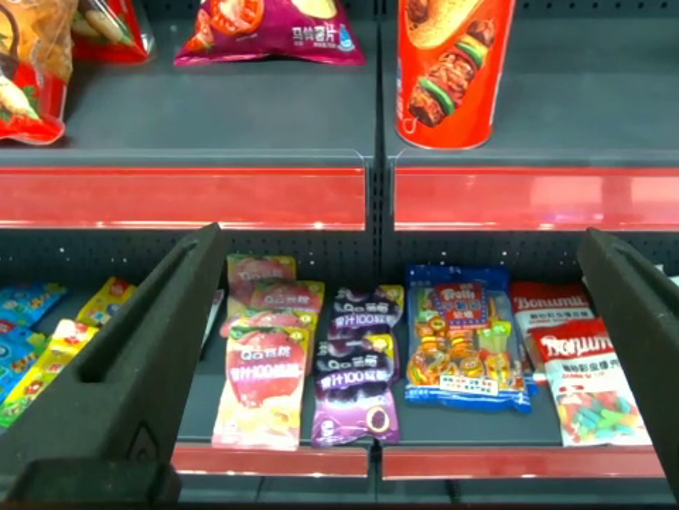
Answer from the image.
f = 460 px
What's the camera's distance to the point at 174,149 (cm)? 30.9 cm.
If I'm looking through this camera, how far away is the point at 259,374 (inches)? 24.3 in.
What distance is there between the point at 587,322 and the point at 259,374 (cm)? 46.9 cm.
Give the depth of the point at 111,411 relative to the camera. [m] 0.076 m.
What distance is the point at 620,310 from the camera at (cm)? 10.4 cm.
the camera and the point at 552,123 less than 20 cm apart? Nope.
